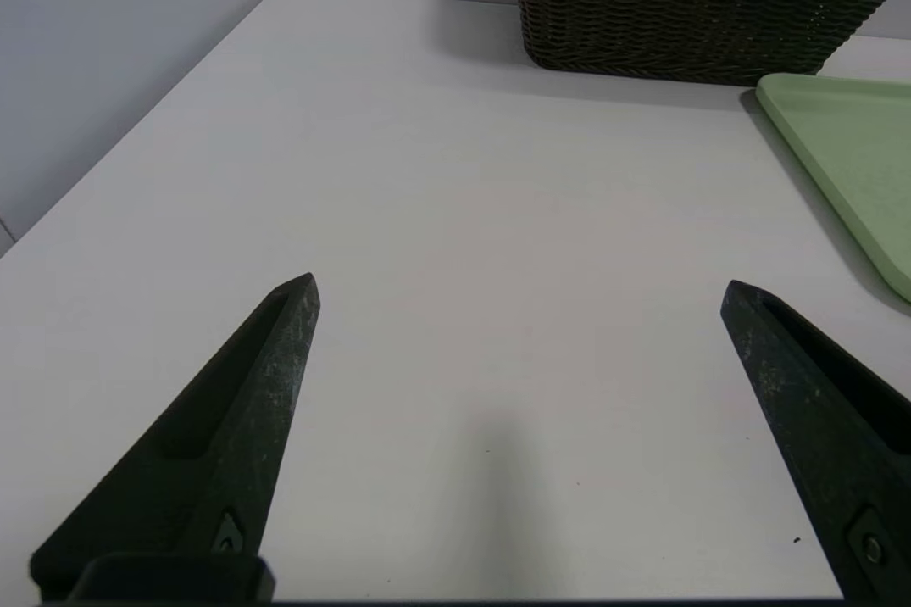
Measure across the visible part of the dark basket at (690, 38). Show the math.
Actual size ≈ 23.9 cm
Edge pixels: (524, 43), (842, 43)
Size in pixels = 842 − 524 = 318 px
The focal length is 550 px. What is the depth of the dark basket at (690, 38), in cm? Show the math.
Depth = focal length × actual size ÷ size in pixels = 550 × 23.9 ÷ 318 = 41.3 cm
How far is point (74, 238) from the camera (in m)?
0.261
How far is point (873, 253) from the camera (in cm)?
27.9
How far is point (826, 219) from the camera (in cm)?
31.3
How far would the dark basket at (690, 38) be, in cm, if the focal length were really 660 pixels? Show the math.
Depth = focal length × actual size ÷ size in pixels = 660 × 23.9 ÷ 318 = 49.6 cm
